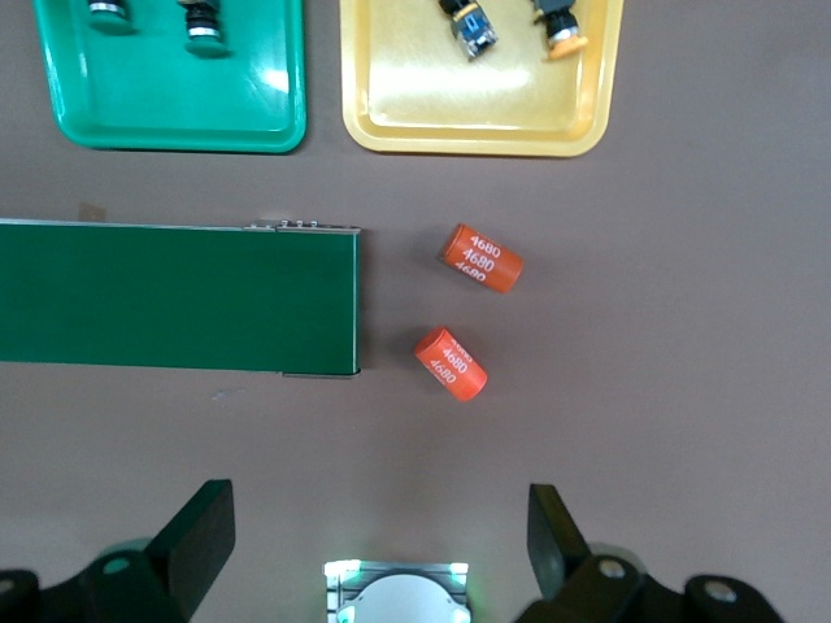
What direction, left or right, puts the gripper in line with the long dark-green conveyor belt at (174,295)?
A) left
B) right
A
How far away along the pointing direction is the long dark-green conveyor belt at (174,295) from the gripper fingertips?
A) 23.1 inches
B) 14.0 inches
B
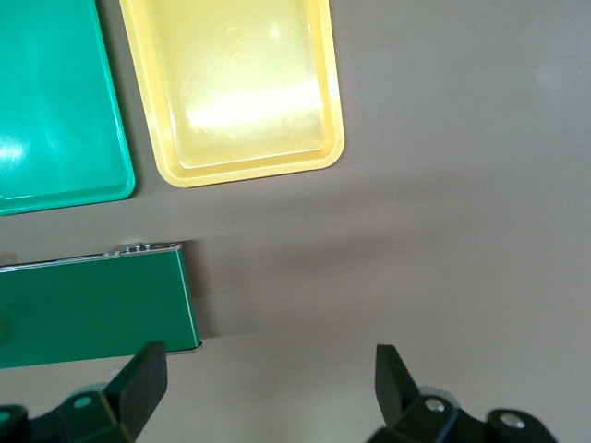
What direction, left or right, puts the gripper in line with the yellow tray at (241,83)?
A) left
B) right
A
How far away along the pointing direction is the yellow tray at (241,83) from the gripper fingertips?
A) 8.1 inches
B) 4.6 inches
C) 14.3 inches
C
